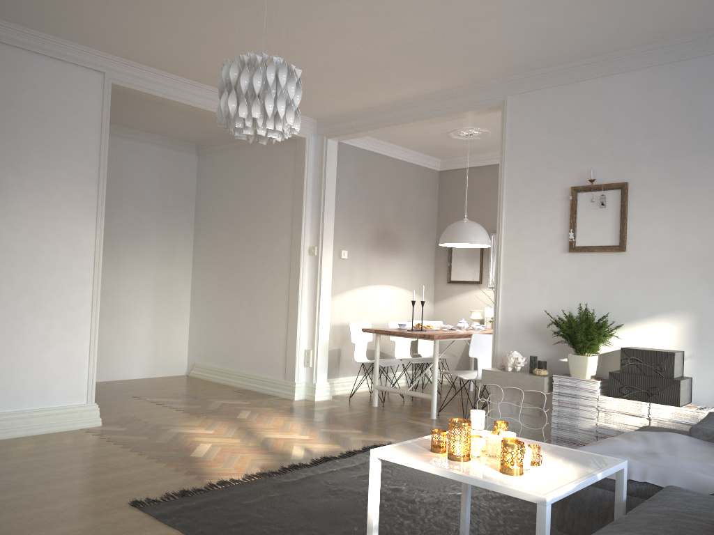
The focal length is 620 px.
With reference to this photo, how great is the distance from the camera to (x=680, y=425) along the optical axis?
3637 mm

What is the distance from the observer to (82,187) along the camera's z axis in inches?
180

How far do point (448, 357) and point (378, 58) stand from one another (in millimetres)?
3701

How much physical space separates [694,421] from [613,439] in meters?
1.02

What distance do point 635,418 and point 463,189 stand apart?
427 centimetres

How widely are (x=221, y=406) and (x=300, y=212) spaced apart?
2022mm

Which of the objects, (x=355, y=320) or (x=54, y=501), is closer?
(x=54, y=501)

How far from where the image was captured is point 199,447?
417 cm

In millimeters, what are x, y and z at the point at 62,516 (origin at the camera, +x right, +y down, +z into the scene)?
(-1365, 1109, 2864)

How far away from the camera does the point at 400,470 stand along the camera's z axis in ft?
12.6

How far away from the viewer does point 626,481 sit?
2.35 m

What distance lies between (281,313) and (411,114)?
237 centimetres

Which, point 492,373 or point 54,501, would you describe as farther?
point 492,373

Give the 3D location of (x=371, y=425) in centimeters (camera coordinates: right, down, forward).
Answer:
(12, 122, 510)

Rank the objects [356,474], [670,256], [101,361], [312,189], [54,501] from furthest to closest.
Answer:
[101,361] → [312,189] → [670,256] → [356,474] → [54,501]

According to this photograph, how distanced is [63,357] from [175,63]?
2.35m

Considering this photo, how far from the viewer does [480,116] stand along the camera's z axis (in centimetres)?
579

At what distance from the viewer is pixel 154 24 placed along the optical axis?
4041 mm

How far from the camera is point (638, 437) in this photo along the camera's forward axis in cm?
305

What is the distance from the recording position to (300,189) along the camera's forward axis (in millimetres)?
6212

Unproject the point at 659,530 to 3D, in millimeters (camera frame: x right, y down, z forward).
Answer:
(880, 738, 1800)

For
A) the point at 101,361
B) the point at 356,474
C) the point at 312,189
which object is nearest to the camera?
the point at 356,474

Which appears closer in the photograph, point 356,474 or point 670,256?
point 356,474
